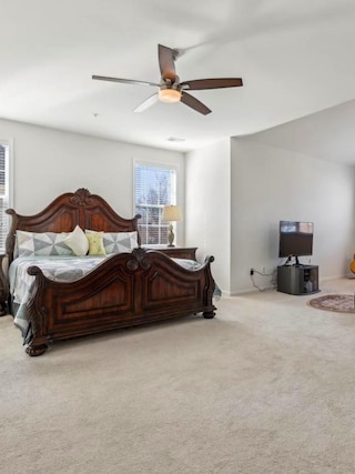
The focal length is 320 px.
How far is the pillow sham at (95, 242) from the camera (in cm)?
473.8
